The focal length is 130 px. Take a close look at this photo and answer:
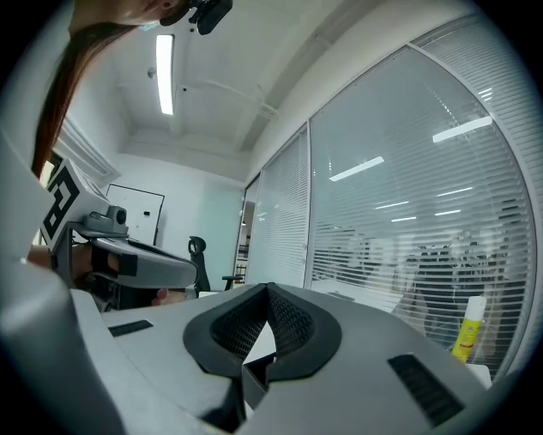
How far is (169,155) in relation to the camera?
6.960ft

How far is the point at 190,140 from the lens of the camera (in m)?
2.346

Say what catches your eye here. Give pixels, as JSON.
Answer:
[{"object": "yellow bottle", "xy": [467, 329]}]

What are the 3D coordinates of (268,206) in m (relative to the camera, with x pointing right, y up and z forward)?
(-0.041, 0.132, 1.518)

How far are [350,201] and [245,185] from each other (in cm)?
236.1

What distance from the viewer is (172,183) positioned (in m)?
2.116

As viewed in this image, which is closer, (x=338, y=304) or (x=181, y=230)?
(x=338, y=304)

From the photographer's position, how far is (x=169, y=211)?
203.6cm

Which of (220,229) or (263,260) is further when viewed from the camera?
(220,229)

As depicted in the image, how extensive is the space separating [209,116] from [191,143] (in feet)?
2.418

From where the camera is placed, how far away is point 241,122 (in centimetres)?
212.0

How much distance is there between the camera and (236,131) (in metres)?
2.403

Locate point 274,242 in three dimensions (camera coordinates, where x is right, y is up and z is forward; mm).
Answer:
(32, -235, 1206)

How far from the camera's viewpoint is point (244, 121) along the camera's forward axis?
2.051 metres

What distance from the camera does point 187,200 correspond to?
2.210m

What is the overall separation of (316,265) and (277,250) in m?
0.458

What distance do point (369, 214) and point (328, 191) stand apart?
307 millimetres

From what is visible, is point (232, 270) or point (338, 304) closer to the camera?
point (338, 304)
